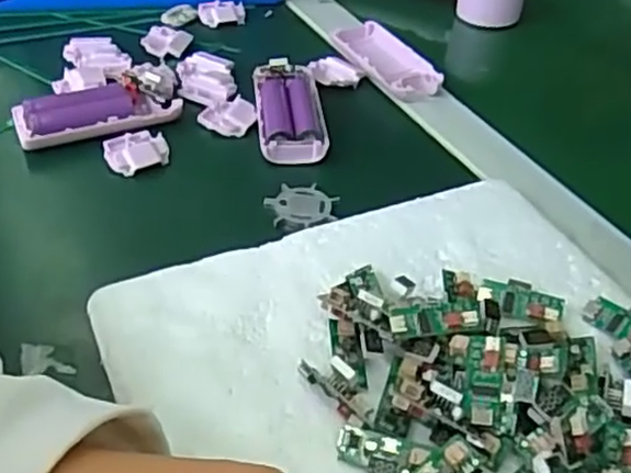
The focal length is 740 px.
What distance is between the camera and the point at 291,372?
332 millimetres

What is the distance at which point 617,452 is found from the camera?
0.962 feet

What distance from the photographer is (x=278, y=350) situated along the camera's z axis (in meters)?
0.343

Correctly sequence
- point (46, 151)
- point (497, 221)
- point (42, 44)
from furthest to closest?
point (42, 44), point (46, 151), point (497, 221)

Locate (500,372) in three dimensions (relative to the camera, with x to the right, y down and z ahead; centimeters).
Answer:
(7.4, 5.4, 30.9)

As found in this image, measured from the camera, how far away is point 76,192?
46.5cm

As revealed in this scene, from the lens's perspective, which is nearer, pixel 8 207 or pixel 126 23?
pixel 8 207

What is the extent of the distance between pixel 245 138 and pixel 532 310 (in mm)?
221

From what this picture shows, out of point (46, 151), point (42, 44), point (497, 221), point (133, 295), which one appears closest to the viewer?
point (133, 295)

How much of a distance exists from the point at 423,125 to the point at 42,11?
330 millimetres

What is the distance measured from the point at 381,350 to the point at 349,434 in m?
0.043

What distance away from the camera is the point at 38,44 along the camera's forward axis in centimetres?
56.9

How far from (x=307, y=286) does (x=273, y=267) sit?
0.074 ft

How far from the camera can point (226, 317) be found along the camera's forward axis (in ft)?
1.162

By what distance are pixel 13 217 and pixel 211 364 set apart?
0.208 m

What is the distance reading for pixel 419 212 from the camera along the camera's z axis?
42.5cm

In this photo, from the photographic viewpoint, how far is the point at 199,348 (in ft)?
1.113

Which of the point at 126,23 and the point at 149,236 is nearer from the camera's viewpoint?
the point at 149,236

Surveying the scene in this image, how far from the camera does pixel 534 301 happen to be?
36.1 cm

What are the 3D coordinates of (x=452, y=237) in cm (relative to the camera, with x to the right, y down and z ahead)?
(7.3, 0.0, 40.5)

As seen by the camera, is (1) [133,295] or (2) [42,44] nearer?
(1) [133,295]

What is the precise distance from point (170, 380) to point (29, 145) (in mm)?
209

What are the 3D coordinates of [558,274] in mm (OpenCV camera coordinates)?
(122, 19, 388)
